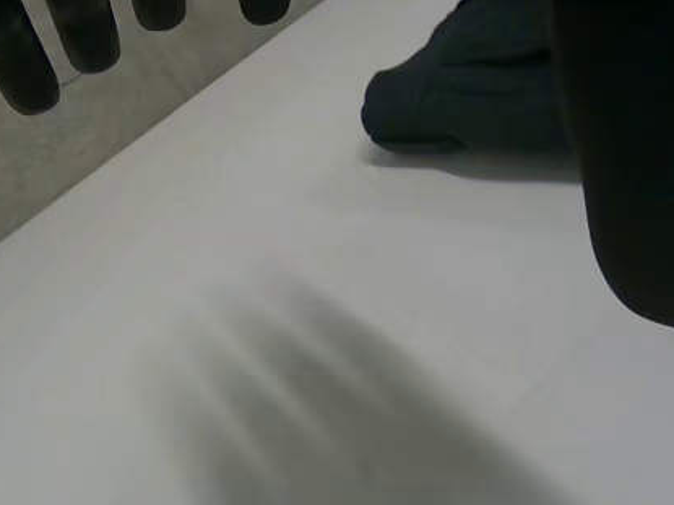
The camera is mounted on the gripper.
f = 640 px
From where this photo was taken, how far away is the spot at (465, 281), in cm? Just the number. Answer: 27.2
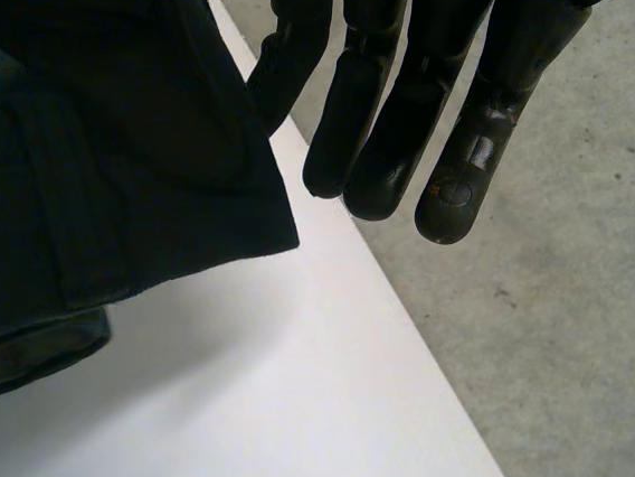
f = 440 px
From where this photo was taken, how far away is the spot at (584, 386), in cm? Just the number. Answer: 48.0
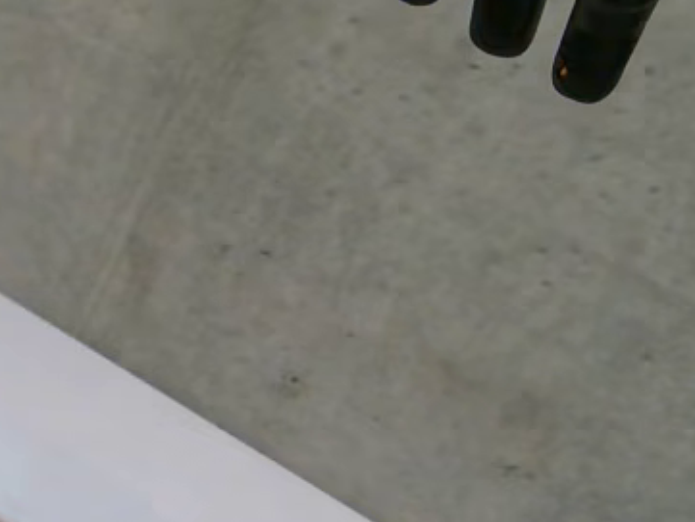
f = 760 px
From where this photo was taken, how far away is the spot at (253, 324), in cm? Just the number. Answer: 69.6
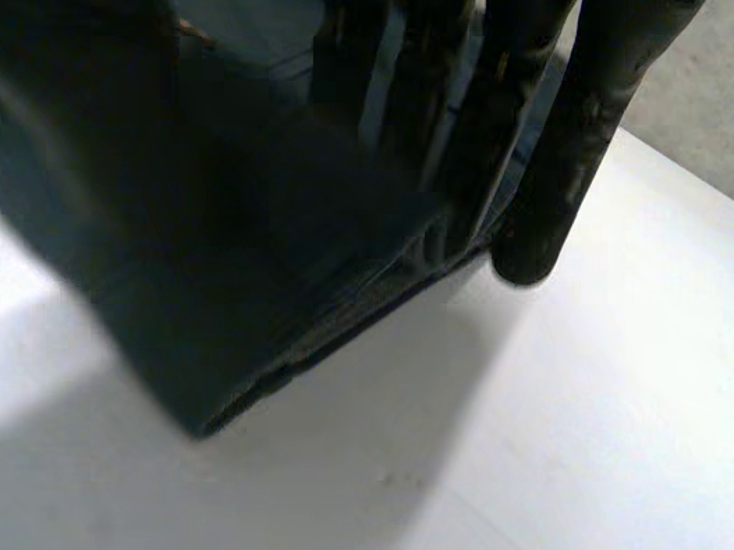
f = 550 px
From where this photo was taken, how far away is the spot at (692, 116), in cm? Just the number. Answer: 54.1
